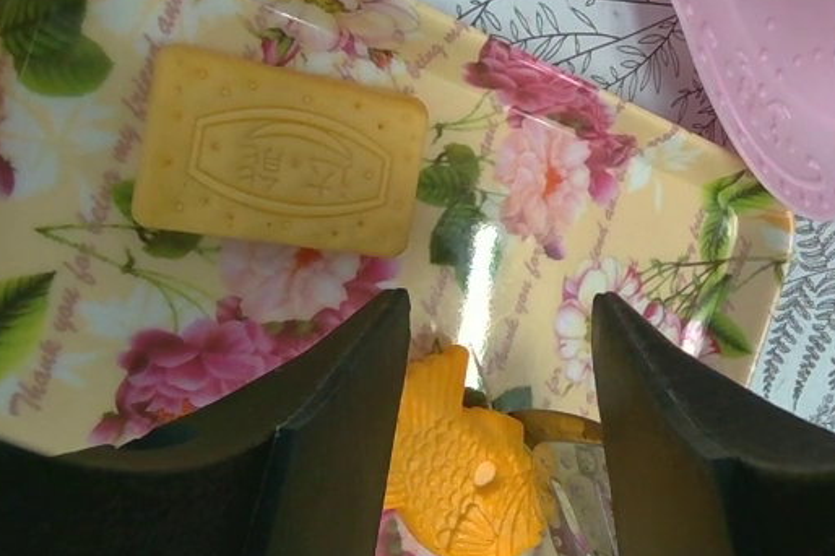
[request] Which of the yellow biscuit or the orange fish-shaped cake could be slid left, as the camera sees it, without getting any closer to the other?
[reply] The yellow biscuit
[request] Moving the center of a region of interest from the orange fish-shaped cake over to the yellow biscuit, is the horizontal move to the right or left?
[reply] Left
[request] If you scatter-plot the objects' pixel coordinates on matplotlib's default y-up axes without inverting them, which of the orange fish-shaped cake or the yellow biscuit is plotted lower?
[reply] The yellow biscuit
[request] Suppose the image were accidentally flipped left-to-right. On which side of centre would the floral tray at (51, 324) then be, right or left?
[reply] Right
